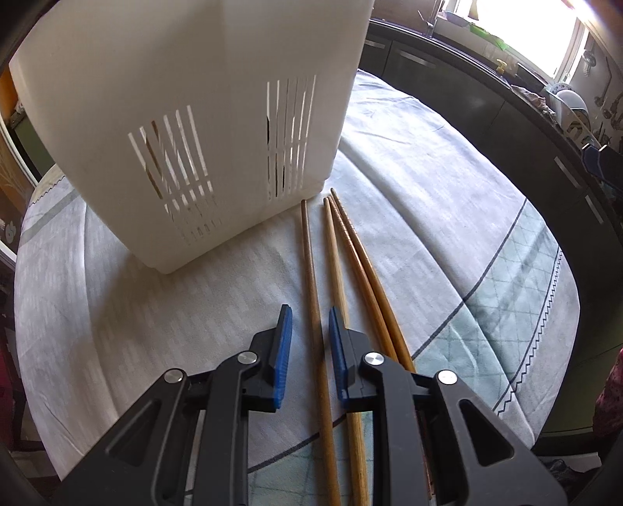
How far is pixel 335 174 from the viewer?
185mm

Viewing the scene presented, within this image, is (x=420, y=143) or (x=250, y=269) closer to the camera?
(x=250, y=269)

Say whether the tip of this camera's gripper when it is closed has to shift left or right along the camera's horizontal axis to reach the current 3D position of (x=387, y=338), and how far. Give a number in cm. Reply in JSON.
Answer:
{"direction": "right", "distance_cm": 4.4}

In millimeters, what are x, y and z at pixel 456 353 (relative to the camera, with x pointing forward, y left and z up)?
(126, -96, -64)

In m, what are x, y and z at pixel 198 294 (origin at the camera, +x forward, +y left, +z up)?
(0.130, 0.065, -0.023)

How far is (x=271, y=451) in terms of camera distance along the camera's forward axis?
0.305 ft

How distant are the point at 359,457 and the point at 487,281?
0.516 ft

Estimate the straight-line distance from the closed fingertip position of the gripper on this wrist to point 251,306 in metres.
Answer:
0.033

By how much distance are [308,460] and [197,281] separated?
0.400 ft

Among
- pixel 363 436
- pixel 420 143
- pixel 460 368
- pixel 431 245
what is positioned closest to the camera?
pixel 363 436

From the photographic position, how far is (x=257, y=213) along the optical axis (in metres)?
0.141

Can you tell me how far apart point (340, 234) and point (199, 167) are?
0.326ft

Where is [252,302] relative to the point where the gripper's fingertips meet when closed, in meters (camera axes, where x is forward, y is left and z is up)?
(0.001, 0.032, 0.008)

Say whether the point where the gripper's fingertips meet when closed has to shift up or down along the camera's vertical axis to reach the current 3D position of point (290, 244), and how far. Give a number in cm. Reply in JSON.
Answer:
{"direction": "up", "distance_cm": 4.2}

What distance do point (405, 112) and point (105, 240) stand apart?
365mm

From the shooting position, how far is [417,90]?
0.599 m

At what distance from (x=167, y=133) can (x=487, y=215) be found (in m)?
0.259

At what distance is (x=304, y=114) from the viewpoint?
97 mm

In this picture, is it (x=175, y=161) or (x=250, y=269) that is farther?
(x=250, y=269)

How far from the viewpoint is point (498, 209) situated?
0.198 metres

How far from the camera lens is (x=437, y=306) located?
141mm

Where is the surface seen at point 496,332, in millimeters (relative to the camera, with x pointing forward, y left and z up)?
(133, -141, -59)

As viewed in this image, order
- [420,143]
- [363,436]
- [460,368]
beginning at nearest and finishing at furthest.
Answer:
[363,436], [460,368], [420,143]

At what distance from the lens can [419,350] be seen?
0.415ft

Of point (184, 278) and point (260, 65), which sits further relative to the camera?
point (184, 278)

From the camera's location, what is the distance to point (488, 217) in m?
0.189

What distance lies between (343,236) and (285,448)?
0.134 meters
